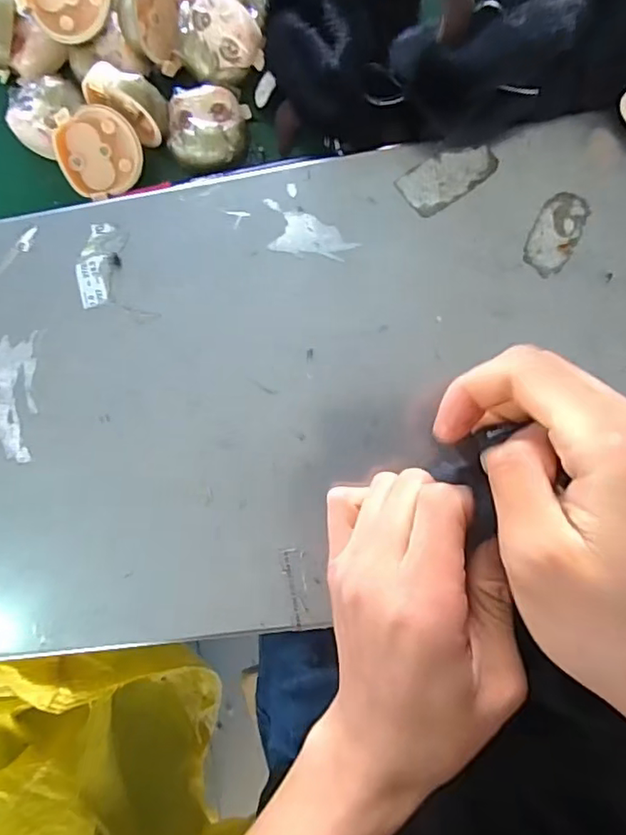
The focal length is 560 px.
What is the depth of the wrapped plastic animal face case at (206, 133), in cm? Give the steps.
Opposite edges: (206, 84), (206, 172)
Actual size ≈ 5.1 cm
Size in pixels = 172 − 84 = 88 px
Depth = focal length × actual size ÷ size in pixels = 560 × 5.1 ÷ 88 = 32.5 cm
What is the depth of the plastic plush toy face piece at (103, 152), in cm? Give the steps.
Opposite edges: (96, 104), (96, 200)
Actual size ≈ 5.6 cm
Size in pixels = 200 − 104 = 96 px
Depth = focal length × actual size ÷ size in pixels = 560 × 5.6 ÷ 96 = 32.7 cm
